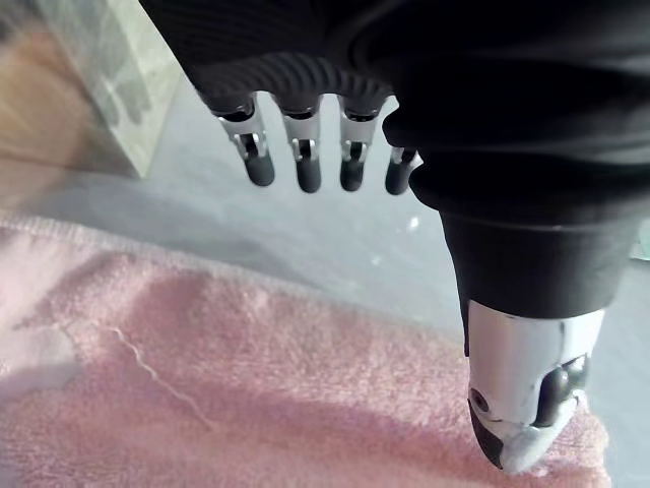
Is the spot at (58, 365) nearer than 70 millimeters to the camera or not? No
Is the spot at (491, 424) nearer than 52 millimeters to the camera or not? No
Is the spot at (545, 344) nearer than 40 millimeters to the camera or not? No
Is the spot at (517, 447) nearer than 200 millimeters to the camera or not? Yes
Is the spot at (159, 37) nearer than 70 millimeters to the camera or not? No
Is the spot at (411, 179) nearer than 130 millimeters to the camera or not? Yes
